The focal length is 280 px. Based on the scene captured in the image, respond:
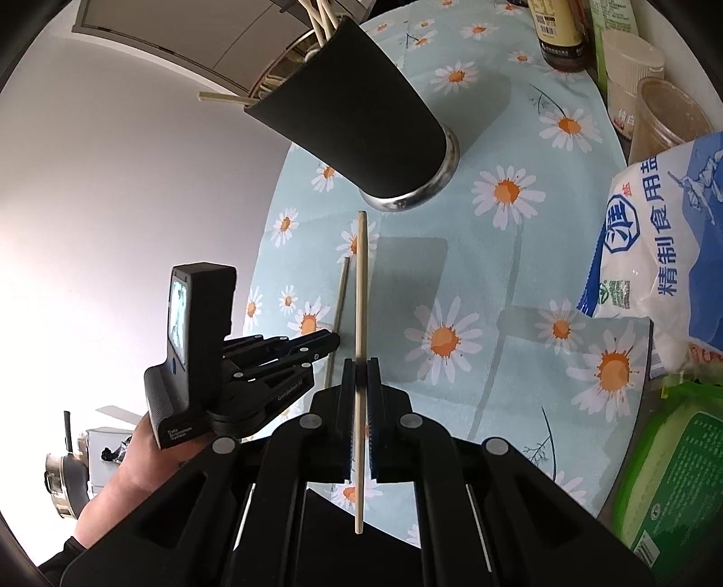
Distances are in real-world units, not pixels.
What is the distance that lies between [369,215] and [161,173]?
1.346 m

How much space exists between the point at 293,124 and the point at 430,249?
0.490 ft

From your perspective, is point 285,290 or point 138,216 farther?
point 138,216

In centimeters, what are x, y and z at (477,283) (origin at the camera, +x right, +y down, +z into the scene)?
(9.1, -1.3, 19.9)

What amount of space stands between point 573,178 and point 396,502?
31.3 cm

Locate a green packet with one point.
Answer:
(678,478)

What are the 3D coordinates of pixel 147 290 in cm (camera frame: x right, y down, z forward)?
(-100.4, -4.4, 104.5)

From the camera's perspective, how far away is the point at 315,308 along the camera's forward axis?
0.305 meters

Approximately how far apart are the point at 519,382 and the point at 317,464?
160 mm

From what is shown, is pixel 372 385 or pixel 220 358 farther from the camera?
pixel 220 358

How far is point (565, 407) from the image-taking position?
5.47 inches

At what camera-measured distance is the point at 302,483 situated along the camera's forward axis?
56 mm

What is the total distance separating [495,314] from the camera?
0.186 meters

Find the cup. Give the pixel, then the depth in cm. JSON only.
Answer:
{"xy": [356, 118], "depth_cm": 16.0}

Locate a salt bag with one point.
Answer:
[654,239]

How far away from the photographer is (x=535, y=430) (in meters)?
0.148

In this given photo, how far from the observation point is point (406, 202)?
0.819 ft

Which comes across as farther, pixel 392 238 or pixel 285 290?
pixel 285 290

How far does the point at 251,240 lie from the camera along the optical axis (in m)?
1.501

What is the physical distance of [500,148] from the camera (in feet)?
0.654
